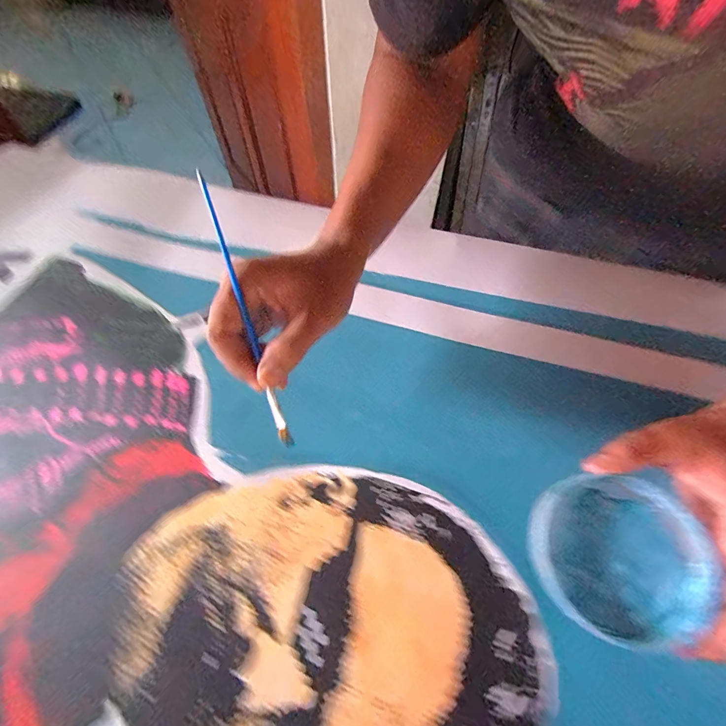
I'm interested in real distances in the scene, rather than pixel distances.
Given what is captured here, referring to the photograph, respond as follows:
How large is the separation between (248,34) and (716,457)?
82.3cm

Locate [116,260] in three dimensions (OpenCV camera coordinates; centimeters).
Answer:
(-26.5, -11.1, 37.5)

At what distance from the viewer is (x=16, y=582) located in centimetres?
22.5

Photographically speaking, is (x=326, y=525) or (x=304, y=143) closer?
(x=326, y=525)

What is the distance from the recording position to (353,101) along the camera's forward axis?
679mm

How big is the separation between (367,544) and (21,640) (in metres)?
0.216

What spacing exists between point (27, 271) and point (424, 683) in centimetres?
49.6

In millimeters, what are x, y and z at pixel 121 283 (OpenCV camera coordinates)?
(-243, -79, 349)

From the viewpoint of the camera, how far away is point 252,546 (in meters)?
0.238

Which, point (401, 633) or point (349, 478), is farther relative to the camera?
point (349, 478)

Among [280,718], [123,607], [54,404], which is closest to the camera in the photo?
[280,718]

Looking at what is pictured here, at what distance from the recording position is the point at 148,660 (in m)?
0.207

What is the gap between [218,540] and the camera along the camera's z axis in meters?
0.240

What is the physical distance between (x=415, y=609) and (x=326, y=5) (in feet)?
2.516

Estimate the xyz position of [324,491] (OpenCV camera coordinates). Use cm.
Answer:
(-2.9, 9.5, 25.7)

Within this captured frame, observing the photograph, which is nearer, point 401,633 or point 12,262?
point 401,633

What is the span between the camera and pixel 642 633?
0.196 metres

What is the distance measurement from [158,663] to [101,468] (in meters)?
0.136

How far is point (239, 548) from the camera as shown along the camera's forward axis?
23.8cm

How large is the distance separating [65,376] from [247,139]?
605mm

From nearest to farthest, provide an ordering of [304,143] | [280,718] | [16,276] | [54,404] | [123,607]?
[280,718] → [123,607] → [54,404] → [16,276] → [304,143]

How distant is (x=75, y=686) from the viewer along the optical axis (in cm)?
20.1

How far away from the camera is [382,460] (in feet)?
0.925
